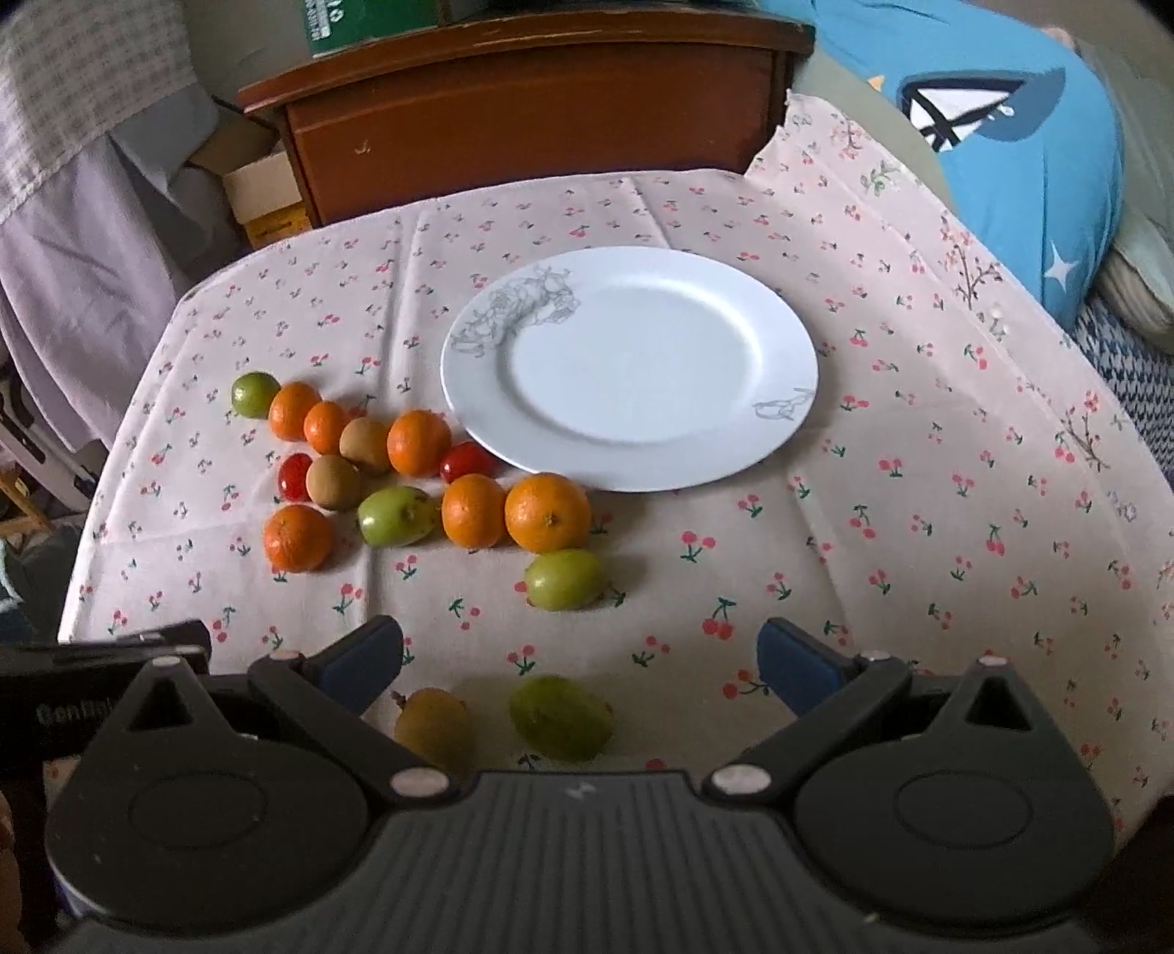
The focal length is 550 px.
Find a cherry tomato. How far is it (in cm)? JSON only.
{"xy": [467, 459], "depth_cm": 24.2}
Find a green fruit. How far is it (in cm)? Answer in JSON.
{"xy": [560, 720], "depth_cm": 16.4}
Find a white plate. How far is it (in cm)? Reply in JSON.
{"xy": [613, 369], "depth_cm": 28.5}
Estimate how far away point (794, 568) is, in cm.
21.1
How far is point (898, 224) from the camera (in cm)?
29.3
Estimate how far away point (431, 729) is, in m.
0.17
